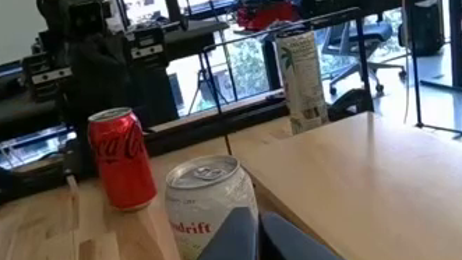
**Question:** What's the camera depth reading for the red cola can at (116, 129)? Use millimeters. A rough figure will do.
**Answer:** 539 millimetres.

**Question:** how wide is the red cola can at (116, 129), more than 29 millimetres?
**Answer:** yes

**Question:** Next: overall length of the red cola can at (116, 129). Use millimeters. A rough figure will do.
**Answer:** 127 millimetres end to end.

